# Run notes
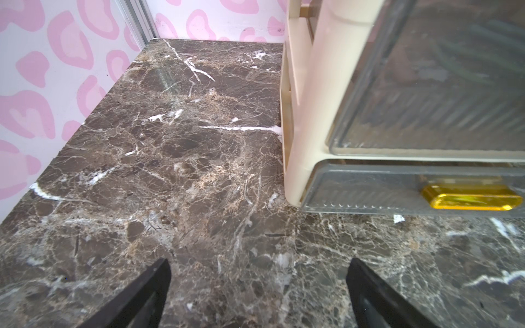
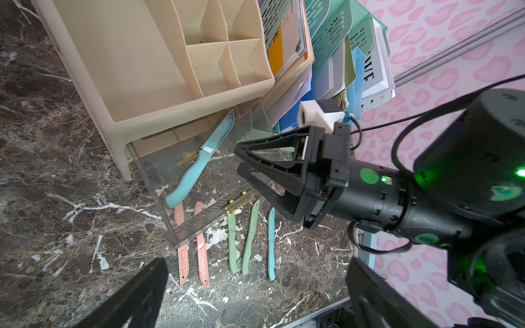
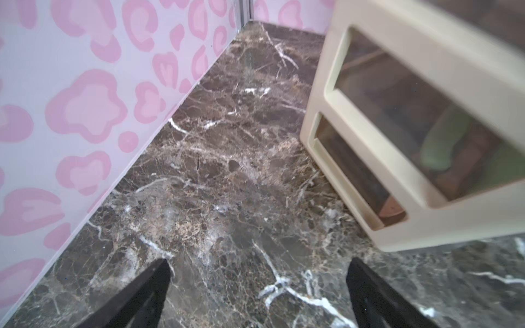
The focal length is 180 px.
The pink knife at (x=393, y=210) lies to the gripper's right.
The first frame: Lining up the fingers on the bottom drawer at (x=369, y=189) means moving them 75 mm right and 19 mm up.
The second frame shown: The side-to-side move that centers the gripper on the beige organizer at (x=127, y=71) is 128 mm left.
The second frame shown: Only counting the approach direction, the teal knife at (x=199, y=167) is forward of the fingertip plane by 165 mm.
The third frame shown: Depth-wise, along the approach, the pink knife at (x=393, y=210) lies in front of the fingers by 66 mm.
